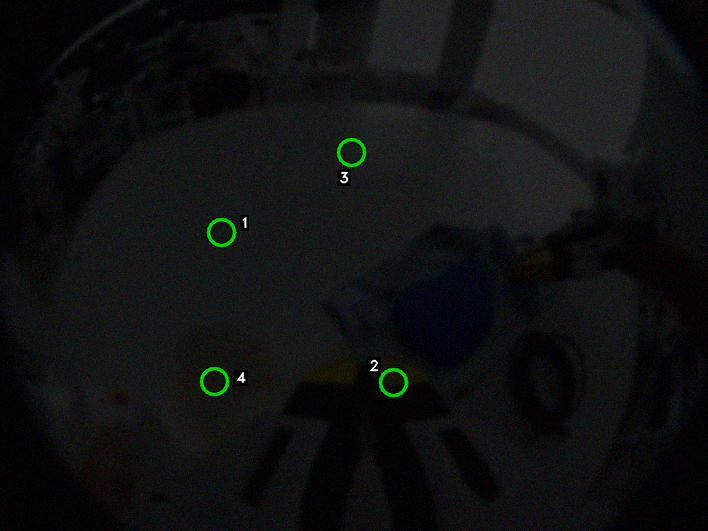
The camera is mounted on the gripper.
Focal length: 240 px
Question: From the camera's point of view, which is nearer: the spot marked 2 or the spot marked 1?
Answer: spot marked 2

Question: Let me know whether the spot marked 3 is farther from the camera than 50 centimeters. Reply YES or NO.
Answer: NO

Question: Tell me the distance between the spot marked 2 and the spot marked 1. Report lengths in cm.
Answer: 25.0

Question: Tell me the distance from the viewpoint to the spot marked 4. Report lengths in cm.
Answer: 8.0

